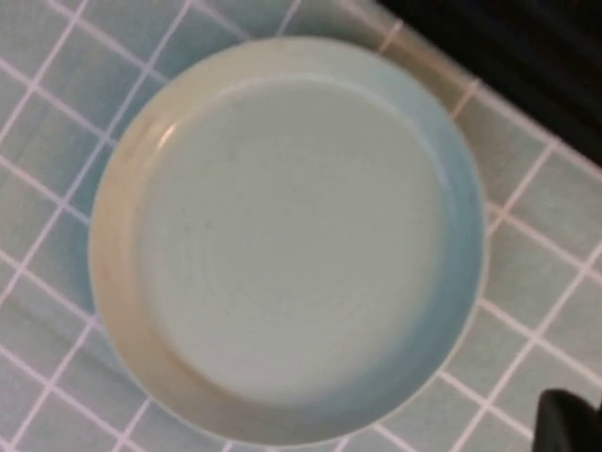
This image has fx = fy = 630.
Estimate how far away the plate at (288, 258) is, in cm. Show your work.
Actual size ≈ 20.5 cm
Edge pixels: (287, 38), (287, 445)
Size in pixels = 445 − 38 = 407 px
Depth = focal length × actual size / size in pixels = 630 × 20.5 / 407 = 31.7 cm
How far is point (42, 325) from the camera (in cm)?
35.5
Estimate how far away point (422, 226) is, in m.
0.332
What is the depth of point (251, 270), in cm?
34.1
